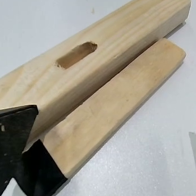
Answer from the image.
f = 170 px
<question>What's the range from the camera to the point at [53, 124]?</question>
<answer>11.4 cm</answer>
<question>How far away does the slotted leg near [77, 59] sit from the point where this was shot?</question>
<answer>12.3 cm</answer>
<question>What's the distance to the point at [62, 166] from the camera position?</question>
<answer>10.1 cm</answer>
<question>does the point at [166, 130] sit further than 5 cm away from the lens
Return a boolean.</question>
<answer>true</answer>
